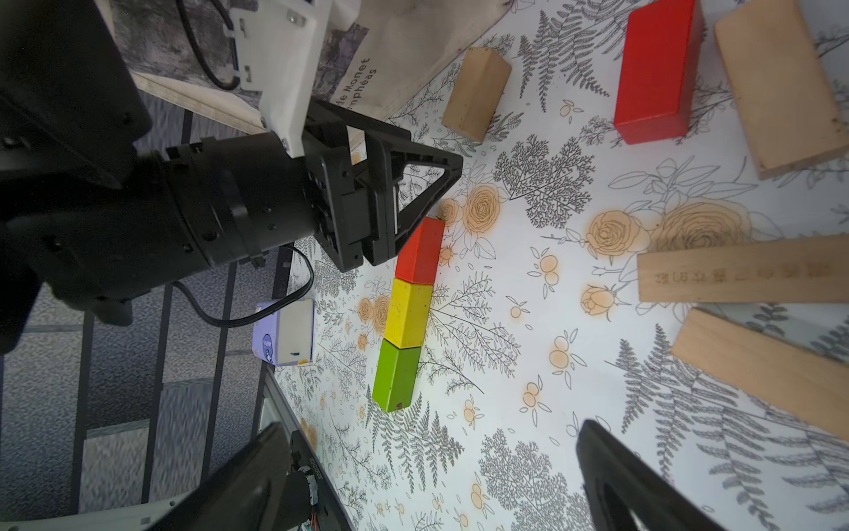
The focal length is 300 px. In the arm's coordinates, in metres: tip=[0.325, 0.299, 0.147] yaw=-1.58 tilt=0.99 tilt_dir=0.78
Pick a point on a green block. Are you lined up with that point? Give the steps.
Green block: at (399, 360)
Where the gripper would land if it went straight down: (591, 381)
Gap right in the picture ~ -0.165 m
Gap up in the picture ~ -0.002 m
Picture right, in the arm's axes = (cos(yaw), sin(yaw)) = (cos(-1.58), sin(-1.58)) = (-0.009, -1.000)
Picture up, in the arm's axes = (-sin(yaw), cos(yaw)) = (1.000, -0.009)
Move = gap right * picture right + gap up * picture up = -0.165 * (-0.009, -1.000) + (-0.002) * (1.000, -0.009) = (-0.001, 0.165) m
Goal = tip + move = (0.325, 0.299) + (-0.001, 0.165) = (0.324, 0.464) m
Length of the move = sqrt((-0.001)**2 + 0.165**2) = 0.165 m
Lined up (within 0.02 m)? 0.165 >= 0.02, so no
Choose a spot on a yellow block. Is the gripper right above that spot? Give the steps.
Yellow block: at (411, 295)
Where the gripper would land if it went straight down: (591, 381)
Gap right in the picture ~ -0.145 m
Gap up in the picture ~ 0.056 m
Picture right, in the arm's axes = (cos(yaw), sin(yaw)) = (cos(-1.58), sin(-1.58)) = (-0.009, -1.000)
Picture up, in the arm's axes = (-sin(yaw), cos(yaw)) = (1.000, -0.009)
Move = gap right * picture right + gap up * picture up = -0.145 * (-0.009, -1.000) + 0.056 * (1.000, -0.009) = (0.057, 0.144) m
Goal = tip + move = (0.325, 0.299) + (0.057, 0.144) = (0.382, 0.443) m
Length of the move = sqrt(0.057**2 + 0.144**2) = 0.155 m
Lined up (within 0.02 m)? 0.155 >= 0.02, so no
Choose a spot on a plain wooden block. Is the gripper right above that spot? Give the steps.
Plain wooden block: at (484, 71)
Where the gripper would land if it went straight down: (591, 381)
Gap right in the picture ~ -0.051 m
Gap up in the picture ~ 0.219 m
Picture right, in the arm's axes = (cos(yaw), sin(yaw)) = (cos(-1.58), sin(-1.58)) = (-0.009, -1.000)
Picture up, in the arm's axes = (-sin(yaw), cos(yaw)) = (1.000, -0.009)
Move = gap right * picture right + gap up * picture up = -0.051 * (-0.009, -1.000) + 0.219 * (1.000, -0.009) = (0.219, 0.049) m
Goal = tip + move = (0.325, 0.299) + (0.219, 0.049) = (0.544, 0.348) m
Length of the move = sqrt(0.219**2 + 0.049**2) = 0.224 m
Lined up (within 0.02 m)? 0.224 >= 0.02, so no
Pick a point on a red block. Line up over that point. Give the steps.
Red block: at (667, 25)
Where the gripper would land if it went straight down: (591, 381)
Gap right in the picture ~ 0.060 m
Gap up in the picture ~ 0.171 m
Picture right, in the arm's axes = (cos(yaw), sin(yaw)) = (cos(-1.58), sin(-1.58)) = (-0.009, -1.000)
Picture up, in the arm's axes = (-sin(yaw), cos(yaw)) = (1.000, -0.009)
Move = gap right * picture right + gap up * picture up = 0.060 * (-0.009, -1.000) + 0.171 * (1.000, -0.009) = (0.170, -0.062) m
Goal = tip + move = (0.325, 0.299) + (0.170, -0.062) = (0.495, 0.237) m
Length of the move = sqrt(0.170**2 + (-0.062)**2) = 0.181 m
Already lined up (within 0.02 m)? 0.181 >= 0.02, so no
